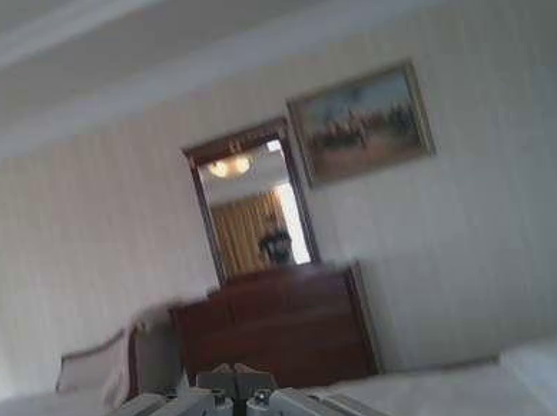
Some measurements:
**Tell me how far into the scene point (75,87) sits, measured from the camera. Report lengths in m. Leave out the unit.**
3.782

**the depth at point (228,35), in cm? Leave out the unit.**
369.4

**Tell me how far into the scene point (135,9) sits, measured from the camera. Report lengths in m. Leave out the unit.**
2.964

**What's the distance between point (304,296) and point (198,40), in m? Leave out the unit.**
1.762

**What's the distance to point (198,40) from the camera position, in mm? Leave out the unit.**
3651

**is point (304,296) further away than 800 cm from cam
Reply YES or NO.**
NO

